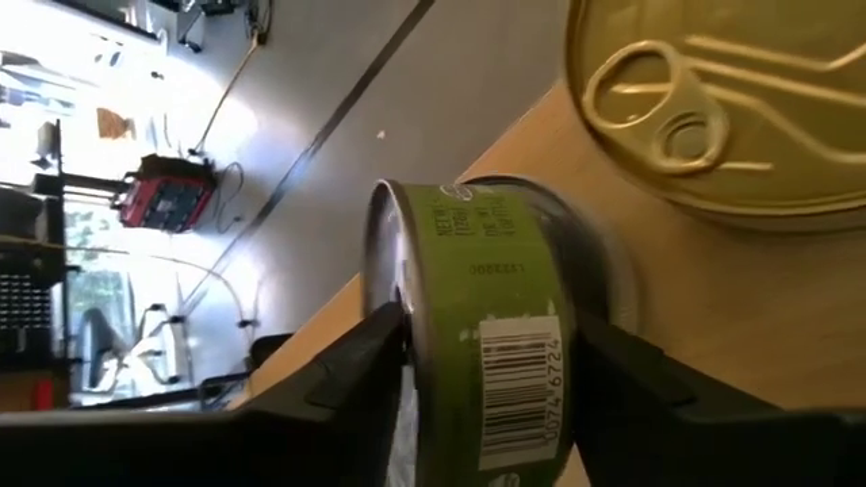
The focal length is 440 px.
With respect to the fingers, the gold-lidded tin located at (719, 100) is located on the right.
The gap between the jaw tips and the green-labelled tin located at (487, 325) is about 2.8 cm.
